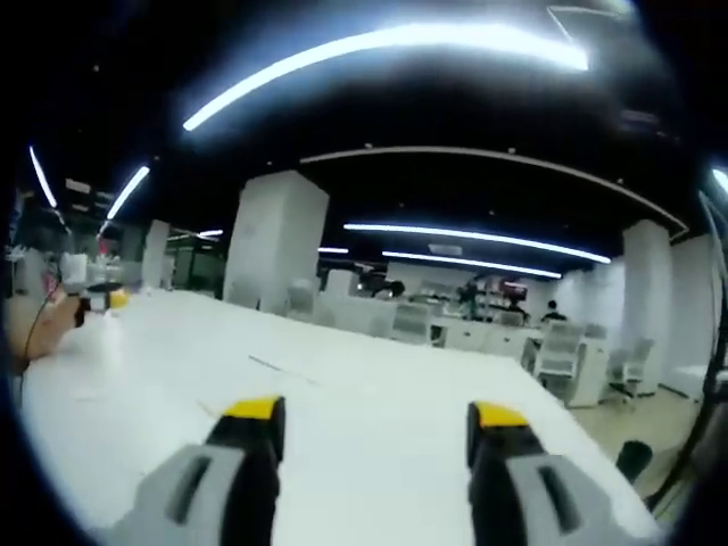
At what distance from the camera does point (404, 333) appear?
Answer:
approximately 2.1 m
How far off is point (489, 221) from whoever took this picture?
Answer:
approximately 3.9 m
Tell me how far into the scene point (201, 280) sits, measured from the camera.
Answer:
approximately 3.9 m
How far does the camera sit from point (254, 382)?
Answer:
approximately 0.4 m
I need to know which of point (435, 453) and point (272, 256) is farther from the camera.
Answer:
point (272, 256)
What is the Euclidean distance between point (435, 453) and point (254, 382)?
Answer:
approximately 0.3 m
